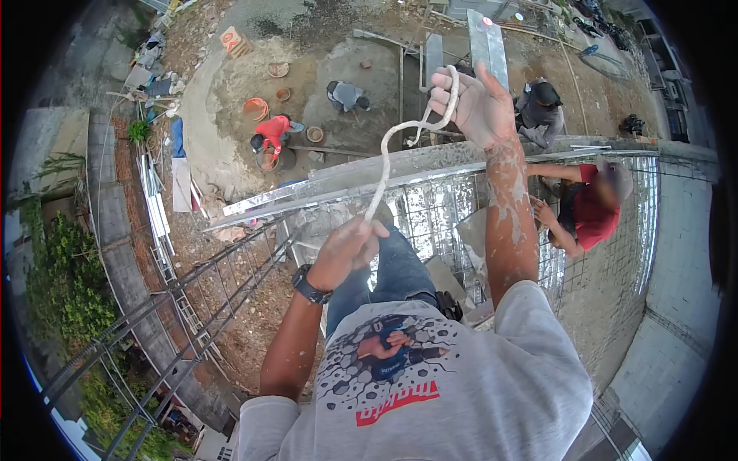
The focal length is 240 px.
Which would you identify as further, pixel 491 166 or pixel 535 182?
pixel 535 182

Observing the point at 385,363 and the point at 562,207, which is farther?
the point at 562,207

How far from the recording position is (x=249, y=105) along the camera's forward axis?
11.131 ft

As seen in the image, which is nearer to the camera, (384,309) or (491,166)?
(491,166)

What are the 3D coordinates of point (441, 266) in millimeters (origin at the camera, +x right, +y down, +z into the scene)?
(453, 198, 1431)

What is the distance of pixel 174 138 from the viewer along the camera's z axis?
12.292 feet

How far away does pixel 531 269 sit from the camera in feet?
1.022

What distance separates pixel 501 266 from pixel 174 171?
5958mm

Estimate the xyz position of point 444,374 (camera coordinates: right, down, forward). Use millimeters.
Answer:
(89, 166, 235)

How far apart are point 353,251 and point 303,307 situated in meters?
0.123

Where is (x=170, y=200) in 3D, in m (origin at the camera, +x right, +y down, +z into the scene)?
(-4.801, -0.839, 4.148)

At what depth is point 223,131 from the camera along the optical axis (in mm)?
3395

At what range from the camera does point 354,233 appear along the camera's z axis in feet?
1.110

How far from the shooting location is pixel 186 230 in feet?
14.208

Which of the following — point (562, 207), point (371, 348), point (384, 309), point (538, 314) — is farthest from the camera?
point (562, 207)

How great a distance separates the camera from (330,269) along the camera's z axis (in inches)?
13.03

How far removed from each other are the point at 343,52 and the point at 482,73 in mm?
4882

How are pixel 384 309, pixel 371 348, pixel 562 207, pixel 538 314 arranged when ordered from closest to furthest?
pixel 538 314
pixel 371 348
pixel 384 309
pixel 562 207

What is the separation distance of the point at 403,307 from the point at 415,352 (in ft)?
0.734

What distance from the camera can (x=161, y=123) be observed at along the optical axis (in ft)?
11.744

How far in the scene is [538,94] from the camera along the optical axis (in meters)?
1.124

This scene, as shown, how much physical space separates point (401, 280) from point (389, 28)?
5473 mm

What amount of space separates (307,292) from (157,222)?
20.844ft
